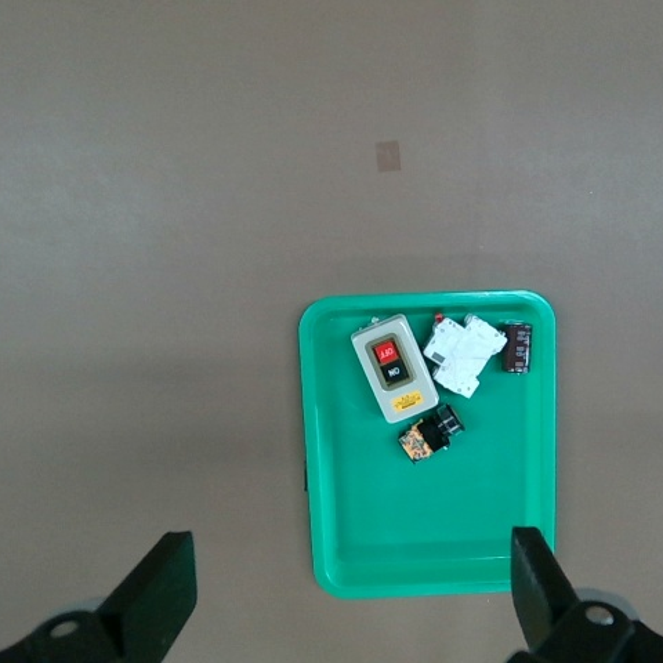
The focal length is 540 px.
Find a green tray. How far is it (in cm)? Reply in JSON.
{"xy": [402, 528], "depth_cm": 60.5}
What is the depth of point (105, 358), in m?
0.57
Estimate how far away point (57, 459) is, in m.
0.59
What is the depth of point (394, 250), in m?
0.56
